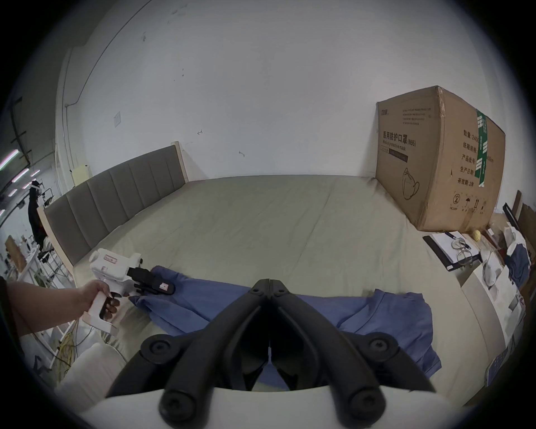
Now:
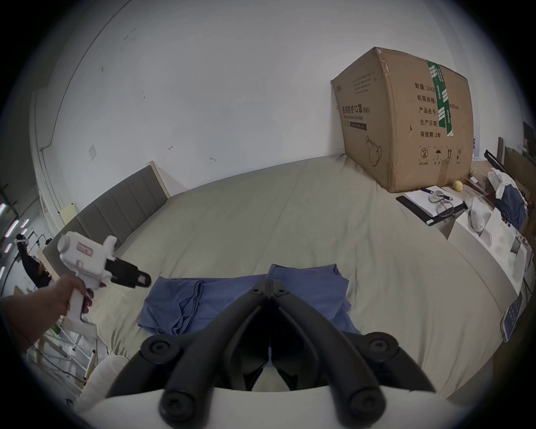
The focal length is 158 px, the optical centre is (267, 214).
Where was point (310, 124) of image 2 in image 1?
[348, 141]
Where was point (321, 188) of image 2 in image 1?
[353, 211]
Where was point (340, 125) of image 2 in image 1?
[376, 148]
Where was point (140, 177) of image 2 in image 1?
[161, 155]
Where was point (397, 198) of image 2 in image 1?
[423, 238]
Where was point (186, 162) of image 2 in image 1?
[213, 150]
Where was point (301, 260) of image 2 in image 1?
[333, 286]
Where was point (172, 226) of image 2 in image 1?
[188, 214]
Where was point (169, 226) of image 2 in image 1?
[185, 214]
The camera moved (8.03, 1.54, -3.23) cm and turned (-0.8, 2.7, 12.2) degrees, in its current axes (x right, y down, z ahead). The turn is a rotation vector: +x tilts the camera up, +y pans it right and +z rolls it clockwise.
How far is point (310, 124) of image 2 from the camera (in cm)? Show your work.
Match in image 1: (348, 141)
Lens distortion: too large to triangulate
Depth by eye: about 89.1 cm
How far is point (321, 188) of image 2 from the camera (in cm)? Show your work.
Match in image 1: (353, 211)
Lens distortion: too large to triangulate
Depth by eye: about 60.1 cm
